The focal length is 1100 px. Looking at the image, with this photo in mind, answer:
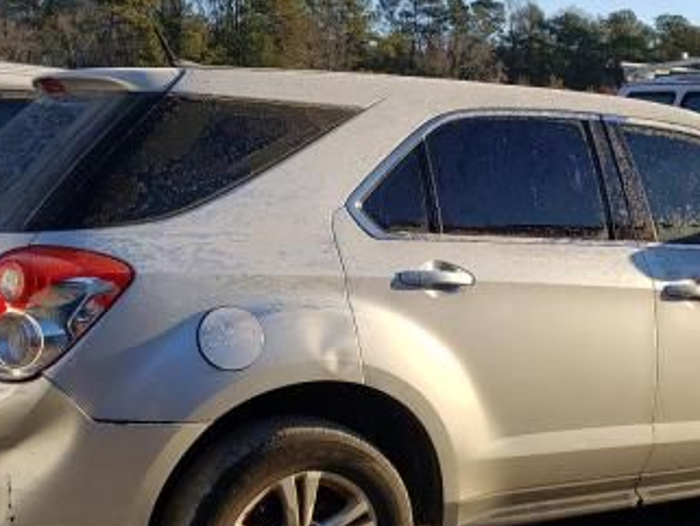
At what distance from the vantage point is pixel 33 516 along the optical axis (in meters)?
2.97

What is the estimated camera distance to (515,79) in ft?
161

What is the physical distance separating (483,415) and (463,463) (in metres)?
0.16

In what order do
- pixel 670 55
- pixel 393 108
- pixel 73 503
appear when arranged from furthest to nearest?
pixel 670 55
pixel 393 108
pixel 73 503

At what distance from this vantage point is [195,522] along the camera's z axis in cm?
304

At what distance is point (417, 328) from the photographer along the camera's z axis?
3.32m

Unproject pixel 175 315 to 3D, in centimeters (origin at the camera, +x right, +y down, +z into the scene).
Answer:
(-47, 14, 302)

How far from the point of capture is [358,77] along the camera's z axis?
367 centimetres

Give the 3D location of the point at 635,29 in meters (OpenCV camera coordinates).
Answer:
(14.43, -11.75, 55.83)

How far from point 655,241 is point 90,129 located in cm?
194

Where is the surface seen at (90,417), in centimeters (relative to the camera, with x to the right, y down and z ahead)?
(-68, 41, 294)

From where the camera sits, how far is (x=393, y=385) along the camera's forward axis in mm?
3254

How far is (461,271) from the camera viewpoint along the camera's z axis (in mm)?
3404

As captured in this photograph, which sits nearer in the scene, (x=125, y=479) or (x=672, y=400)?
(x=125, y=479)

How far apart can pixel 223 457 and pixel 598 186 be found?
1635 mm

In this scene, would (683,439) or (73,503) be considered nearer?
(73,503)

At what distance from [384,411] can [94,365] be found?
0.90m

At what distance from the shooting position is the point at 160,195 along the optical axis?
3177 mm

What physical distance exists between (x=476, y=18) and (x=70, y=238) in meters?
62.5

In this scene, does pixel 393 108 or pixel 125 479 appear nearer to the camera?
pixel 125 479

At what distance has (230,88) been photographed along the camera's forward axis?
339cm

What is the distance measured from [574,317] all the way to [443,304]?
507mm

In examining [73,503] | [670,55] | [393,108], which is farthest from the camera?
[670,55]
